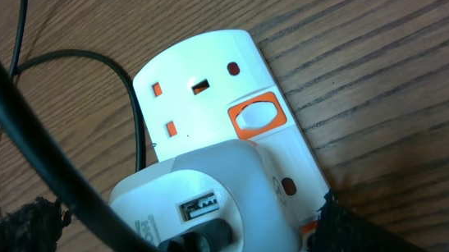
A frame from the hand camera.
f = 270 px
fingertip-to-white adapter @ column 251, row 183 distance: 1.1 inches.
